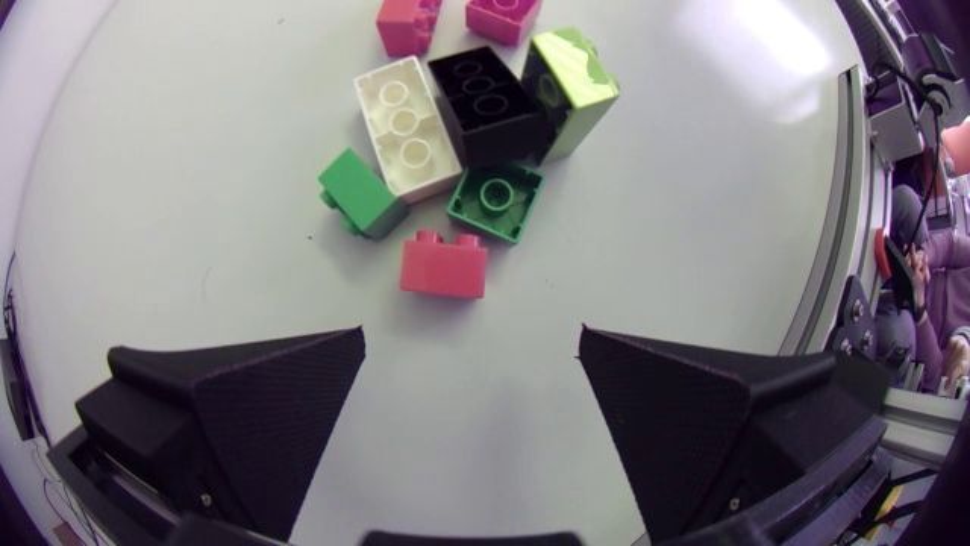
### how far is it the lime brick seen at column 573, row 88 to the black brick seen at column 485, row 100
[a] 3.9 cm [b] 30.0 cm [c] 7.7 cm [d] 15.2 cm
a

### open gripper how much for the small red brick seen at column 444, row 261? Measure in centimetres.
2.0 cm

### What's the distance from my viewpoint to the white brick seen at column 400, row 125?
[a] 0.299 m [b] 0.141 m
b

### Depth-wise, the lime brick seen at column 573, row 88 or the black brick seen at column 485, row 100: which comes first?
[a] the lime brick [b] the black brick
a

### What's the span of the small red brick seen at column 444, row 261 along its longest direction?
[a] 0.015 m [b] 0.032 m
b

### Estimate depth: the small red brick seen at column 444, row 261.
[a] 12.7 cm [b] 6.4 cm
a

